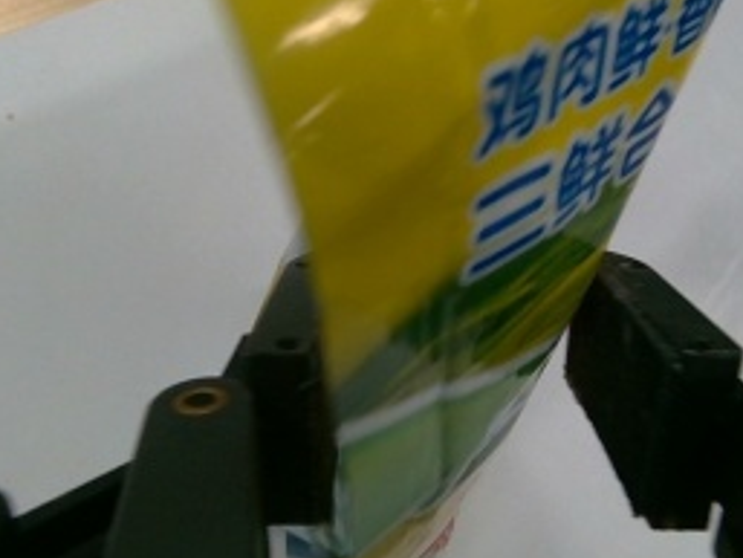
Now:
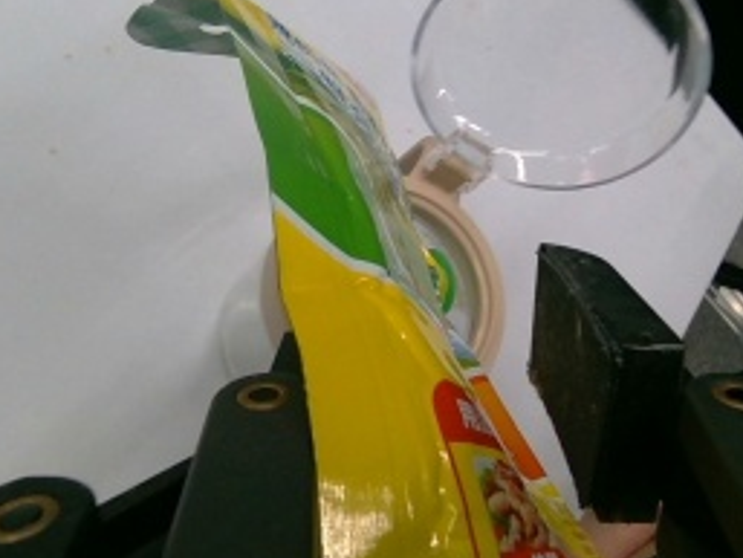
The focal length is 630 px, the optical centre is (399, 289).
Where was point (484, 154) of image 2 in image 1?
out of view
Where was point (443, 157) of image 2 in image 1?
out of view
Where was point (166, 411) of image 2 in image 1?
out of view
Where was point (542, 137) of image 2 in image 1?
out of view
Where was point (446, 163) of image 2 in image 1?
out of view
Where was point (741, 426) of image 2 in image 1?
on the gripper
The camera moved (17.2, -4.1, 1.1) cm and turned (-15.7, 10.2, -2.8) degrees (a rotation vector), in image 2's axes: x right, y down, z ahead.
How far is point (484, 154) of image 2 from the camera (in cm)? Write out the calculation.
In image 1: out of view, so can't triangulate
Estimated depth ≈ 20.3 cm
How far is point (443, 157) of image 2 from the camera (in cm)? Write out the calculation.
In image 1: out of view, so can't triangulate
Estimated depth ≈ 21.0 cm
